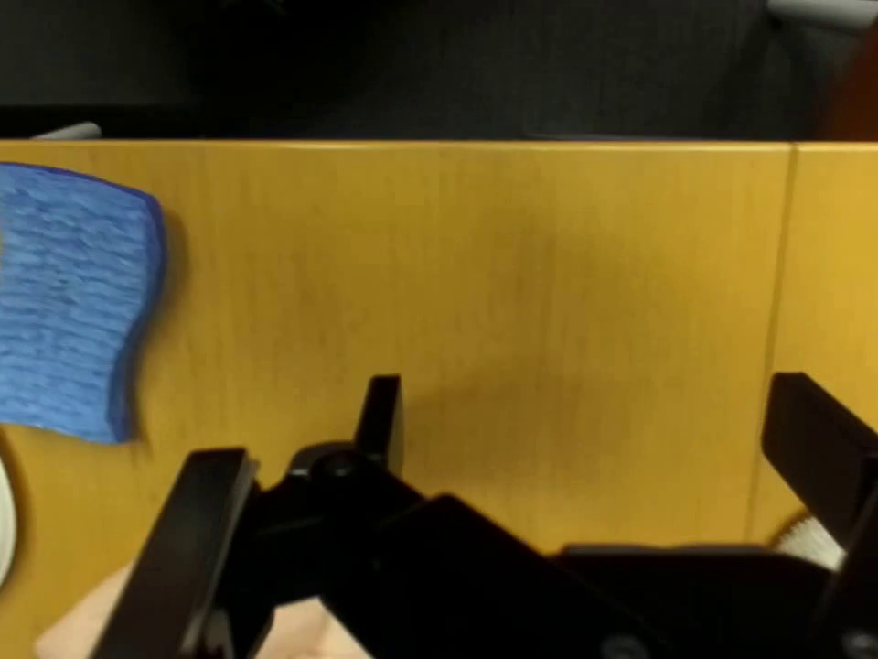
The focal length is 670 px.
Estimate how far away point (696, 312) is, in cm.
29.3
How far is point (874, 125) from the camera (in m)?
0.526
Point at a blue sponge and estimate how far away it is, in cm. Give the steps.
Position in the image: (84, 250)
Edges: (33, 425), (85, 176)
Size in pixels = sqrt((85 - 33)^2 + (425 - 176)^2) = 254 px
True size ≈ 11.3 cm
Distance = focal length * true size / size in pixels = 670 * 11.3 / 254 = 29.8 cm
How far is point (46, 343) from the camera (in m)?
0.289
